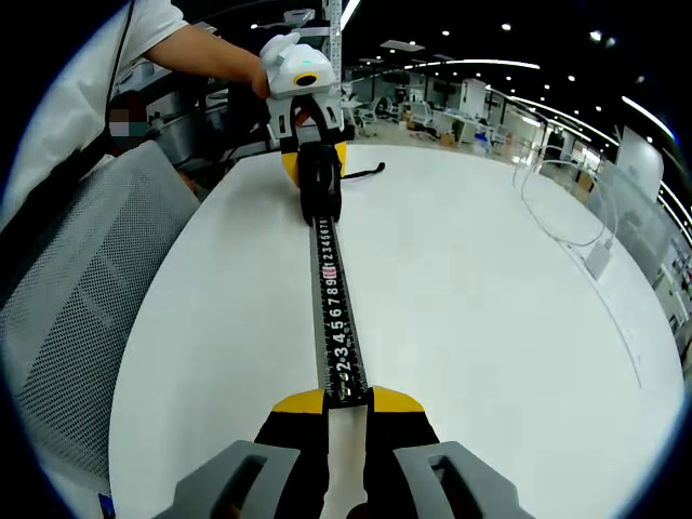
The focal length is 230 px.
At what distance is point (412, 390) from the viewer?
0.417 feet

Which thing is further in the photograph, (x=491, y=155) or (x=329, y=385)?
(x=491, y=155)

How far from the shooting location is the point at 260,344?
0.15 meters

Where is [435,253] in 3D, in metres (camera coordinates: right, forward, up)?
(0.086, 0.218, 0.021)

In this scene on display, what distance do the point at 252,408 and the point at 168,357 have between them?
0.284ft

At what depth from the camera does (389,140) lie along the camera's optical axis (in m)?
3.29

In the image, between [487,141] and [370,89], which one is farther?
[370,89]

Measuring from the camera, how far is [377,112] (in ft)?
13.55

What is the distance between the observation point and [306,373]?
5.31 inches

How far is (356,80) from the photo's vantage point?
371.9 centimetres

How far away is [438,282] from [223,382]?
0.617 ft

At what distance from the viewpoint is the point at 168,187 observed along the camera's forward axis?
25.8 cm

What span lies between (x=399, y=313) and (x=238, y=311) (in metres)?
0.13

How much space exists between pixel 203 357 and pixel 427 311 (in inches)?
6.86

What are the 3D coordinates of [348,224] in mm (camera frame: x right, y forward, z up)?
(-1, 251, 56)

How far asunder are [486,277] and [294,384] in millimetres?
194

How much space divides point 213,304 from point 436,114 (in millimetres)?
5043

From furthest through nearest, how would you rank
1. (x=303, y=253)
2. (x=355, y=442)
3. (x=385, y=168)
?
(x=385, y=168), (x=303, y=253), (x=355, y=442)

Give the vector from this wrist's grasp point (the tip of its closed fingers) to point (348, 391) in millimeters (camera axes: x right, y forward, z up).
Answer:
(-4, -12, -2)

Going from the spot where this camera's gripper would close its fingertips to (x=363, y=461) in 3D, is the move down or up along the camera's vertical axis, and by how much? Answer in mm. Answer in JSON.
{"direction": "down", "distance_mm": 41}

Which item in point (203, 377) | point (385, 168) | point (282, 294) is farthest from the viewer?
point (385, 168)

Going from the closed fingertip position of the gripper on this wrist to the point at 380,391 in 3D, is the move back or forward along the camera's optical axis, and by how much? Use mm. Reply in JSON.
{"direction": "back", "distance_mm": 26}

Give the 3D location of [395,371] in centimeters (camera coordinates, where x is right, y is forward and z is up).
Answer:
(3.0, 13.7, -6.2)

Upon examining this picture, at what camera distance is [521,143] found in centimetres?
326.0

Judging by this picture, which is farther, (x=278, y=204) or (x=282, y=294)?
(x=278, y=204)

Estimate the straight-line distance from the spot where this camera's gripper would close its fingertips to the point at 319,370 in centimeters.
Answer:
2.6

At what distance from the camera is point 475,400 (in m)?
0.12
